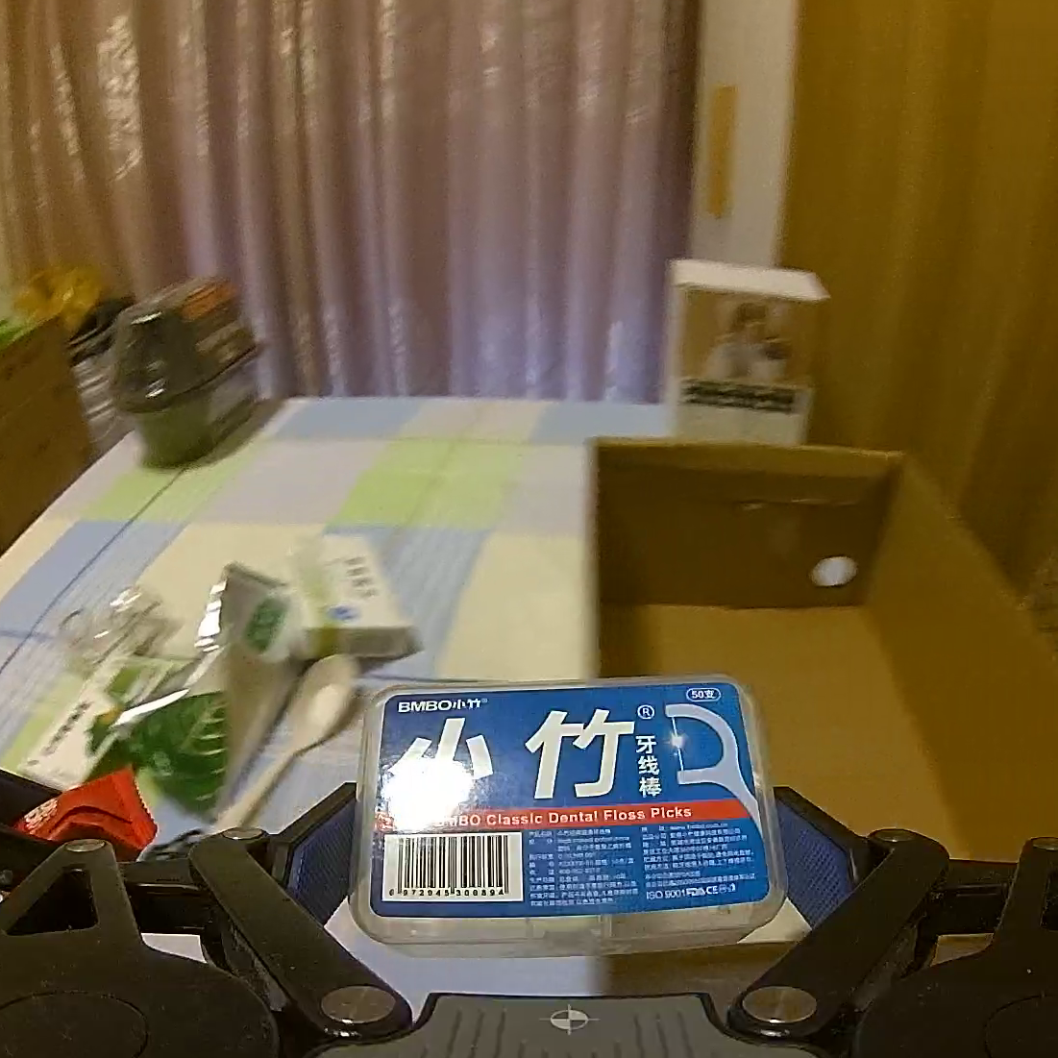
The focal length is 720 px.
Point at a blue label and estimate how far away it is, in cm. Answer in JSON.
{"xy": [567, 799], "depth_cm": 12.0}
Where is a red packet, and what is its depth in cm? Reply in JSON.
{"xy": [108, 808], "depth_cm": 18.7}
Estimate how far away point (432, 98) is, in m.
1.211
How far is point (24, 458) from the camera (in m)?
1.082
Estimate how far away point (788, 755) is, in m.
0.402
